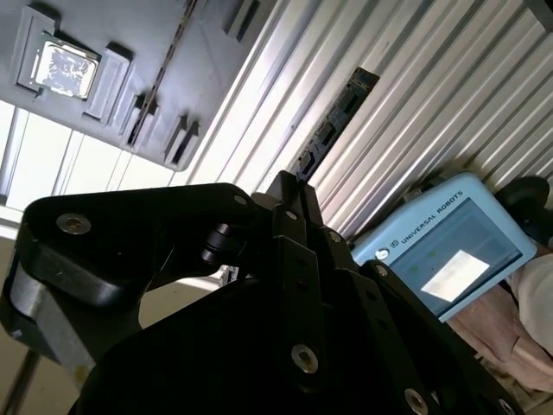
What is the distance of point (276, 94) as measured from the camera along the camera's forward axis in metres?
0.287

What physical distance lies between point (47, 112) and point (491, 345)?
0.924 metres

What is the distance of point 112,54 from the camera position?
0.234 meters

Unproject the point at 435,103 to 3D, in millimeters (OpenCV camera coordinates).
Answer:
(150, -98, 320)

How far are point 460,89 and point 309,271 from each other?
0.309 meters

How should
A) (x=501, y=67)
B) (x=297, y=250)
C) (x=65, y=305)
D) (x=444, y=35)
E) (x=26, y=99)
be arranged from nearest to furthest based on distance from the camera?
(x=65, y=305)
(x=297, y=250)
(x=26, y=99)
(x=444, y=35)
(x=501, y=67)

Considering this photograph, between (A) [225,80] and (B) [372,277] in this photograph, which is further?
(A) [225,80]

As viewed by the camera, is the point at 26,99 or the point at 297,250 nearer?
the point at 297,250

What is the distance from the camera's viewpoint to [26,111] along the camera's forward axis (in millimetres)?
257

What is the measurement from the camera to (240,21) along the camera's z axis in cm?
23.0

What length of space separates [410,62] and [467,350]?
0.876 ft

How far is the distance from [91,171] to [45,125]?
4.9 centimetres

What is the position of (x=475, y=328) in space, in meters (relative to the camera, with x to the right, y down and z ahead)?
(0.452, 0.276, 0.765)

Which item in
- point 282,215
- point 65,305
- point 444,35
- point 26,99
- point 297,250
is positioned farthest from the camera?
point 444,35

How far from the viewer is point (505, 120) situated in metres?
0.350

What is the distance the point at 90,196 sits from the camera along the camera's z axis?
0.262 ft

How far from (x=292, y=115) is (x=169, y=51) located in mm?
111

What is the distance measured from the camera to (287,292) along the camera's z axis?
0.076 m

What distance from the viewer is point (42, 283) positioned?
0.222ft

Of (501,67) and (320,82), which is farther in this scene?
(501,67)

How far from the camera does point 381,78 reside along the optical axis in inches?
11.65

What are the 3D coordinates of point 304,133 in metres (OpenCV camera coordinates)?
(0.026, -0.067, 0.312)

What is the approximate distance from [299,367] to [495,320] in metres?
0.858
